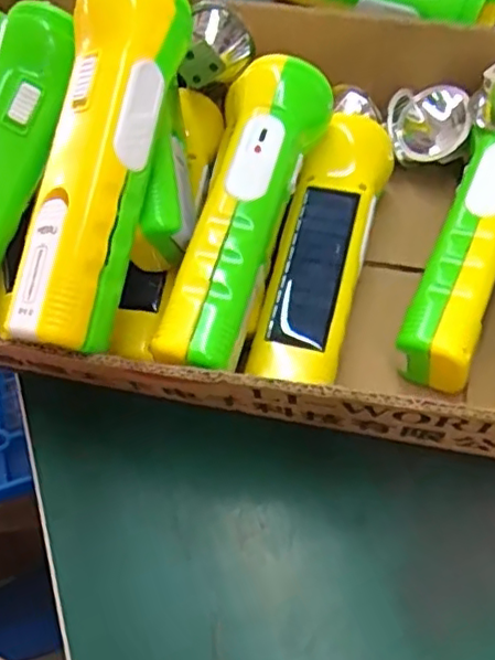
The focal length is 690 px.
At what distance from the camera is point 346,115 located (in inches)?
14.66

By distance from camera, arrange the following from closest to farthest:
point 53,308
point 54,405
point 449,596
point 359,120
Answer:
point 53,308, point 449,596, point 54,405, point 359,120

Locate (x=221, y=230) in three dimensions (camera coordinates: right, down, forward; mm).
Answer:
(-12, -44, 299)

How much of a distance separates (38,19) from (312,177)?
6.11 inches

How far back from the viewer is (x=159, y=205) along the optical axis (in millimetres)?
297

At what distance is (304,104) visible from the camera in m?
0.328

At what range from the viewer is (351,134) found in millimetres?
367

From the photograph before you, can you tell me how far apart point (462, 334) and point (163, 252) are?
14.0cm

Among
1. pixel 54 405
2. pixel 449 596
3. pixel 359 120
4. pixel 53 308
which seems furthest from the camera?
pixel 359 120

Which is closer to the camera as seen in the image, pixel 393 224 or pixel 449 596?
pixel 449 596

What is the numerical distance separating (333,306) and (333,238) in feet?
0.124

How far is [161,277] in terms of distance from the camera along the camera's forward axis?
0.336 metres

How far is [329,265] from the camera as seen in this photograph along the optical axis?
13.19 inches

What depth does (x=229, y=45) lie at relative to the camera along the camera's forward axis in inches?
13.88

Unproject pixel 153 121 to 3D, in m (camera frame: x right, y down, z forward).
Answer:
(-0.040, -0.089, 0.290)

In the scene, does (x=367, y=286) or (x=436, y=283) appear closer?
(x=436, y=283)

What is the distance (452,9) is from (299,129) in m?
0.187

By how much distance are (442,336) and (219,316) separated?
0.101 meters

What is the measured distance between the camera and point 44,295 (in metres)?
0.271

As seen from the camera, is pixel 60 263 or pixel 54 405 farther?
pixel 54 405

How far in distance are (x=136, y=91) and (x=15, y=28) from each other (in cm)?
8.7

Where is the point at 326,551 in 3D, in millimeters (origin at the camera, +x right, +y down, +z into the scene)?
(35, 98, 309)

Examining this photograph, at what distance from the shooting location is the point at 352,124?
0.369m
